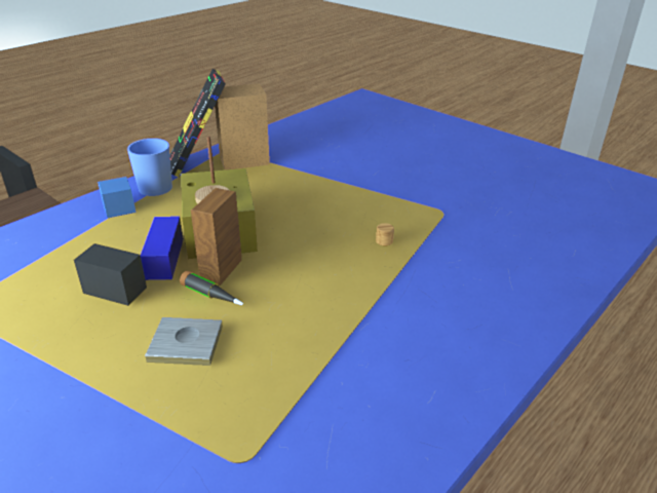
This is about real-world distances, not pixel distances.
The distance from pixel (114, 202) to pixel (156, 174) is 3.0 inches.
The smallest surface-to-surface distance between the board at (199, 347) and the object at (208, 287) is 1.2 inches.
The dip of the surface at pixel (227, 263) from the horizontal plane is 90°.
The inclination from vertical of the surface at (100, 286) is 0°.
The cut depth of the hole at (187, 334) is 0.2 inches.
